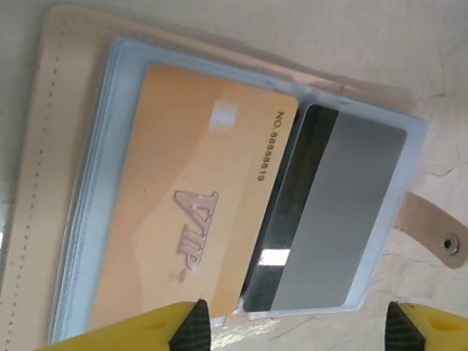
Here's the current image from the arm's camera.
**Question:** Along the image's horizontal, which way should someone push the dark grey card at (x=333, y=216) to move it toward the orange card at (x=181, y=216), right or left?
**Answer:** left

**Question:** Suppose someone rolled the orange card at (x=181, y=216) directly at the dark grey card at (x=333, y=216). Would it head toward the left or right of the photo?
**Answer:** right

